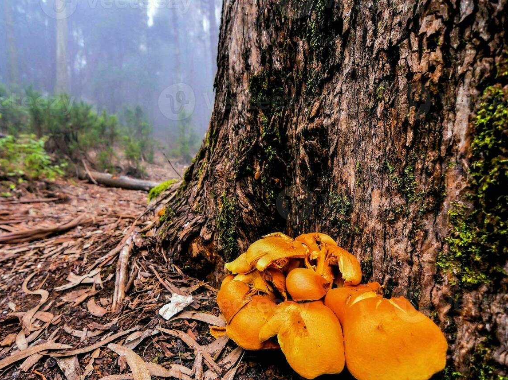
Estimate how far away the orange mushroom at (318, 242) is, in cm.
40.1
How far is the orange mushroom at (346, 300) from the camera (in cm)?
35.7
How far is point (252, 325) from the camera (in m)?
0.375
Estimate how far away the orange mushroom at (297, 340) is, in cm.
33.6
